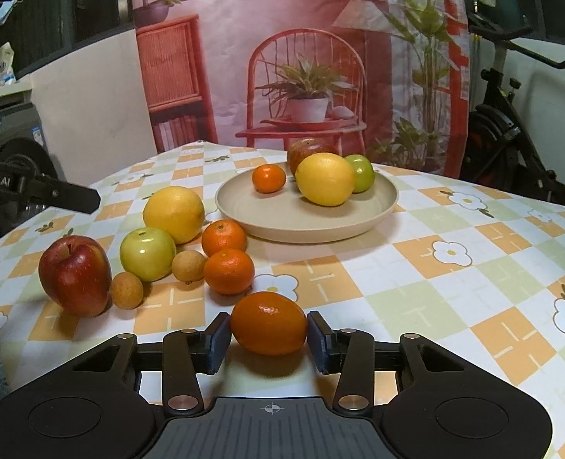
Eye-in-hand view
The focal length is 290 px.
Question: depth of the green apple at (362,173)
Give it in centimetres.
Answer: 31.3 centimetres or so.

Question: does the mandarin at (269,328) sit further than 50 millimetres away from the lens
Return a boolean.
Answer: true

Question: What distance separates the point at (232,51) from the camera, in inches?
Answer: The camera is 31.1 inches from the point at (232,51).

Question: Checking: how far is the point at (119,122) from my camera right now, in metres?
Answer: Its depth is about 1.079 metres.

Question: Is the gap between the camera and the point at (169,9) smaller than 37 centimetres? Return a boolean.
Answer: false

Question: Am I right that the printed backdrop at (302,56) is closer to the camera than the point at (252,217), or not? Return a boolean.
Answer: false

